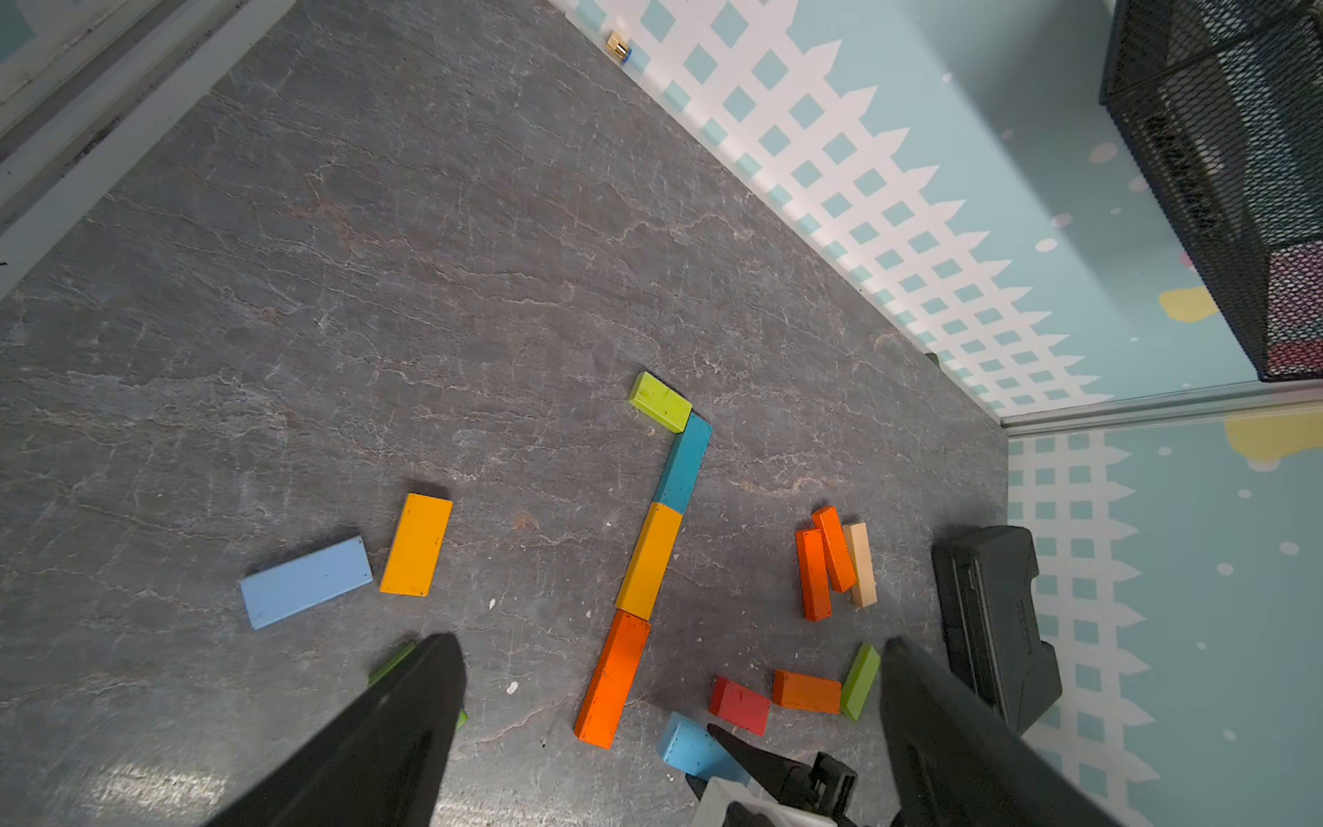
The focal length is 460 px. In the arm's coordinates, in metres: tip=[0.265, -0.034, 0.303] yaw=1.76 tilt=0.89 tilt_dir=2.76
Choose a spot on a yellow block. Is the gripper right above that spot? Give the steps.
Yellow block: at (420, 532)
Where the gripper would land: (443, 564)
Error right in the picture ≈ -0.019 m
Error up in the picture ≈ 0.022 m
Picture right, in the arm's axes = (cos(yaw), sin(yaw)) = (cos(1.76), sin(1.76)) = (-0.188, 0.982)
Picture up, in the arm's axes = (-sin(yaw), cos(yaw)) = (-0.982, -0.188)
Move = error right · picture right + error up · picture up = -0.019 · (-0.188, 0.982) + 0.022 · (-0.982, -0.188) = (-0.018, -0.023) m
Goal = tip + move = (0.265, -0.034) + (-0.018, -0.023) = (0.247, -0.057) m
Distance to move = √((-0.018)² + (-0.023)²) = 0.029 m
Lined up (within 0.02 m)? 0.029 ≥ 0.02, so no
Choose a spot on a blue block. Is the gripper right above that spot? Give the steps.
Blue block: at (328, 573)
Where the gripper would land: (443, 564)
Error right in the picture ≈ -0.067 m
Error up in the picture ≈ 0.000 m
Picture right, in the arm's axes = (cos(yaw), sin(yaw)) = (cos(1.76), sin(1.76)) = (-0.188, 0.982)
Picture up, in the arm's axes = (-sin(yaw), cos(yaw)) = (-0.982, -0.188)
Move = error right · picture right + error up · picture up = -0.067 · (-0.188, 0.982) + 0.000 · (-0.982, -0.188) = (0.013, -0.066) m
Goal = tip + move = (0.265, -0.034) + (0.013, -0.066) = (0.278, -0.100) m
Distance to move = √(0.013² + (-0.066)²) = 0.067 m
Lined up (within 0.02 m)? 0.067 ≥ 0.02, so no
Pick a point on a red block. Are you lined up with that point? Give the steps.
Red block: at (741, 708)
Where the gripper would land: (443, 564)
Error right in the picture ≈ 0.264 m
Error up in the picture ≈ -0.128 m
Picture right, in the arm's axes = (cos(yaw), sin(yaw)) = (cos(1.76), sin(1.76)) = (-0.188, 0.982)
Picture up, in the arm's axes = (-sin(yaw), cos(yaw)) = (-0.982, -0.188)
Move = error right · picture right + error up · picture up = 0.264 · (-0.188, 0.982) + (-0.128) · (-0.982, -0.188) = (0.076, 0.283) m
Goal = tip + move = (0.265, -0.034) + (0.076, 0.283) = (0.341, 0.249) m
Distance to move = √(0.076² + 0.283²) = 0.293 m
Lined up (within 0.02 m)? 0.293 ≥ 0.02, so no
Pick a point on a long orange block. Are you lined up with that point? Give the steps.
Long orange block: at (622, 652)
Where the gripper would land: (443, 564)
Error right in the picture ≈ 0.138 m
Error up in the picture ≈ -0.068 m
Picture right, in the arm's axes = (cos(yaw), sin(yaw)) = (cos(1.76), sin(1.76)) = (-0.188, 0.982)
Picture up, in the arm's axes = (-sin(yaw), cos(yaw)) = (-0.982, -0.188)
Move = error right · picture right + error up · picture up = 0.138 · (-0.188, 0.982) + (-0.068) · (-0.982, -0.188) = (0.041, 0.148) m
Goal = tip + move = (0.265, -0.034) + (0.041, 0.148) = (0.306, 0.114) m
Distance to move = √(0.041² + 0.148²) = 0.154 m
Lined up (within 0.02 m)? 0.154 ≥ 0.02, so no
